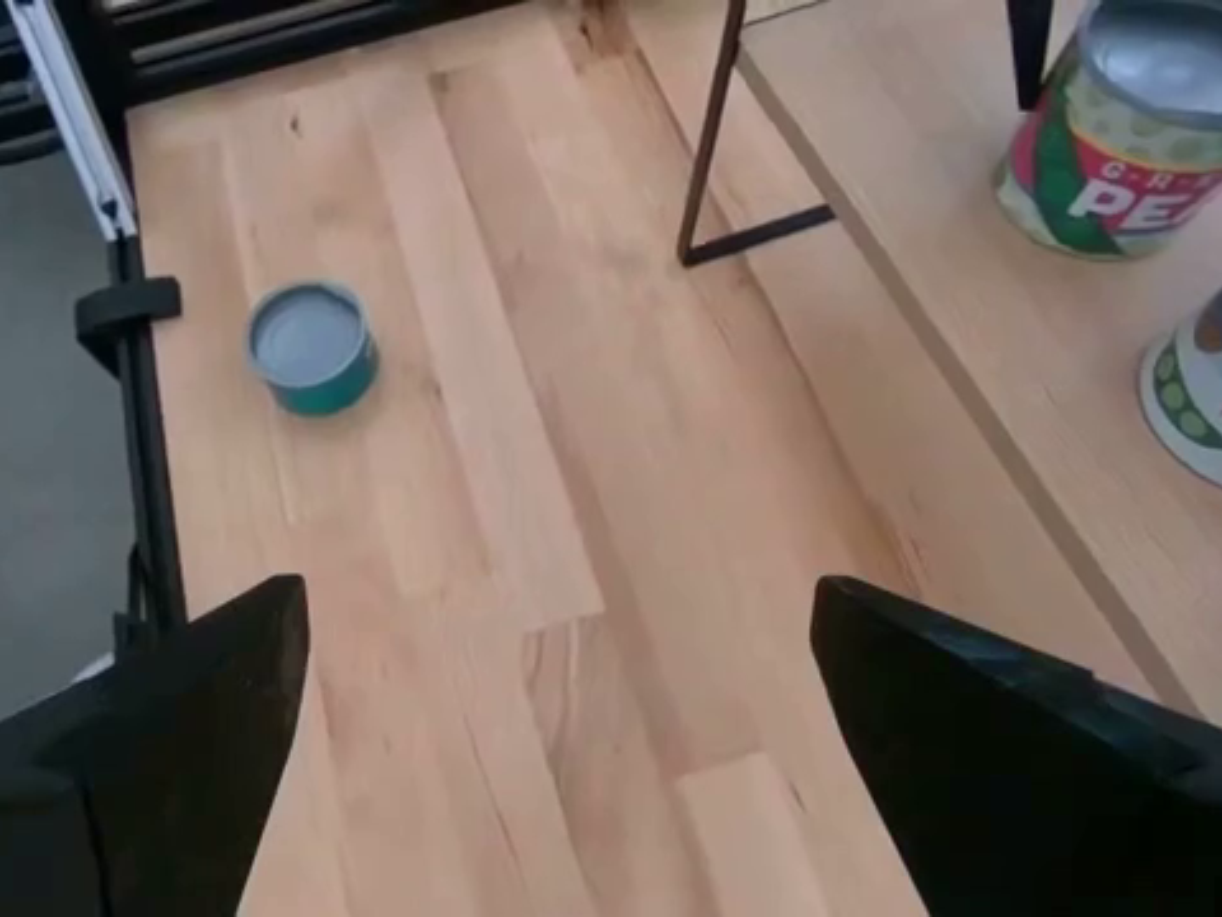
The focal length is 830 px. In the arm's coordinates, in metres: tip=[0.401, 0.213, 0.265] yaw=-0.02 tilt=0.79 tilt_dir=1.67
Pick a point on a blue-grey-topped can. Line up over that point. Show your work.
Blue-grey-topped can: at (311, 347)
Where the gripper would land: (594, 769)
Gap right in the picture ≈ -0.137 m
Gap up in the picture ≈ 0.203 m
Picture right, in the arm's axes = (cos(yaw), sin(yaw)) = (cos(-0.02), sin(-0.02)) = (1.000, -0.020)
Picture up, in the arm's axes = (-sin(yaw), cos(yaw)) = (0.020, 1.000)
Move = gap right · picture right + gap up · picture up = -0.137 · (1.000, -0.020) + 0.203 · (0.020, 1.000) = (-0.133, 0.206) m
New position = tip + move = (0.401, 0.213) + (-0.133, 0.206) = (0.268, 0.419) m
Length of the move = √((-0.133)² + 0.206²) = 0.245 m
Lined up before the move (within 0.02 m)? 0.245 ≥ 0.02, so no
